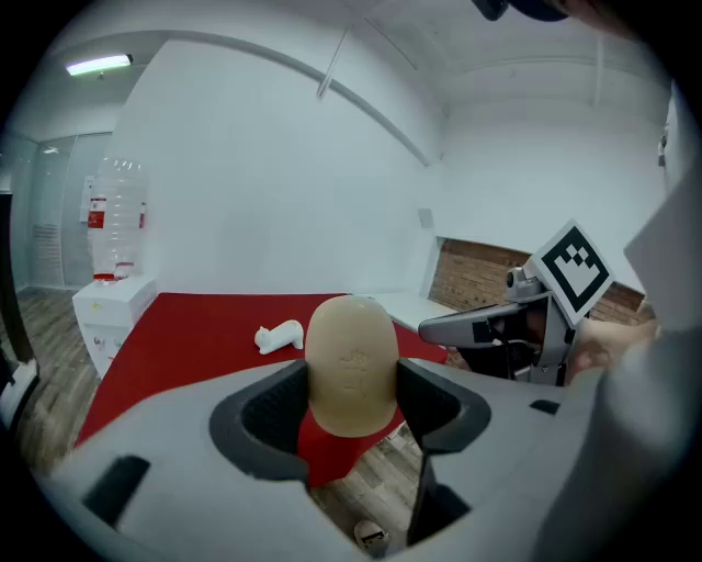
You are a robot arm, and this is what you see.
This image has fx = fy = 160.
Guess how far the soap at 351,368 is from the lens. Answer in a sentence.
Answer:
The picture puts the soap at 351,368 at a depth of 8 cm.
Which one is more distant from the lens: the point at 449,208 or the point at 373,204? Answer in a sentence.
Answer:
Of the two, the point at 449,208 and the point at 373,204, the farther is the point at 449,208.
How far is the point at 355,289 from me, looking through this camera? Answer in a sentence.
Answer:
In this image, the depth of the point at 355,289 is roughly 130 cm.
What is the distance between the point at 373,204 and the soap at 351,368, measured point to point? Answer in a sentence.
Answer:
The point at 373,204 and the soap at 351,368 are 127 cm apart.
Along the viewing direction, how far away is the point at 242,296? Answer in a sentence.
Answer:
The camera is separated from the point at 242,296 by 77 cm.
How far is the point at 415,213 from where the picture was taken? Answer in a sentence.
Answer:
The picture puts the point at 415,213 at a depth of 152 cm.
